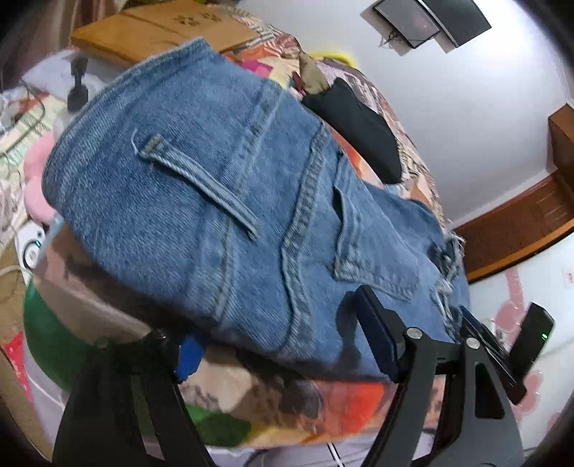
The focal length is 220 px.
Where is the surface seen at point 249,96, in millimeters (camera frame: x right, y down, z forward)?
(-23, -82, 114)

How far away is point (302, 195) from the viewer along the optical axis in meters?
0.123

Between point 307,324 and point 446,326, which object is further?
point 446,326

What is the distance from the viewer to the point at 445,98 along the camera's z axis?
1128 millimetres

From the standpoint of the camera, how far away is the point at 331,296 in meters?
0.113

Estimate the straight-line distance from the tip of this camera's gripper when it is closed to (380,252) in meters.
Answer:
0.074

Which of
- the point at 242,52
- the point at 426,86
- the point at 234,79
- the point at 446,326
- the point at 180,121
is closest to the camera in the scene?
the point at 180,121

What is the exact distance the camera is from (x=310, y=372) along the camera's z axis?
0.107 meters

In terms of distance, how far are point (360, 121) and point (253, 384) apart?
43.4 cm

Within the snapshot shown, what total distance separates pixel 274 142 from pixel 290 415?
6.72 inches

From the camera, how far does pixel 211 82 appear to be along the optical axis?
3.76 inches

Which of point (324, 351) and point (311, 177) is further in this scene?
point (311, 177)

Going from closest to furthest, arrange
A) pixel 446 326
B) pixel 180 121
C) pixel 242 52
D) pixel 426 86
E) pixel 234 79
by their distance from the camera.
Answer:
pixel 180 121 → pixel 234 79 → pixel 446 326 → pixel 242 52 → pixel 426 86

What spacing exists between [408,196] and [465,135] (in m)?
1.679

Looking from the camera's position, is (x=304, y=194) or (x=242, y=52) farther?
(x=242, y=52)

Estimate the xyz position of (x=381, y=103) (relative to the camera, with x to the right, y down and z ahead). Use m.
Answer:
(0.355, -0.486, 0.685)

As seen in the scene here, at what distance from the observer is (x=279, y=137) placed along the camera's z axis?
12.7 cm

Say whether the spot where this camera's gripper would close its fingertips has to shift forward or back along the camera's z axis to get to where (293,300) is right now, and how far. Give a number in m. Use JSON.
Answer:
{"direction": "back", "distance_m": 0.036}

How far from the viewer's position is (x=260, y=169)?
0.109 m

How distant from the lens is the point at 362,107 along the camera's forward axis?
0.425 metres

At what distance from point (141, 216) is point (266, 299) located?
5.8 cm

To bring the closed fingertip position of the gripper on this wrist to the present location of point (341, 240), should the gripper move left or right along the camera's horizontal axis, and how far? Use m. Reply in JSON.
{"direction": "right", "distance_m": 0.032}

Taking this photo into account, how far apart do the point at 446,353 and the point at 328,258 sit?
0.080 m

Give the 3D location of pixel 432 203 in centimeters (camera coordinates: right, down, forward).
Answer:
(42.7, -8.3, 55.0)

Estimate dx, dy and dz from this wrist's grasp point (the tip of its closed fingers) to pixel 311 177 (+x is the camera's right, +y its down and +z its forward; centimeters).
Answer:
(1.4, -6.8, 0.2)

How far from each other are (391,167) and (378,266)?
33.0cm

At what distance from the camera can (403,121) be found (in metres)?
1.420
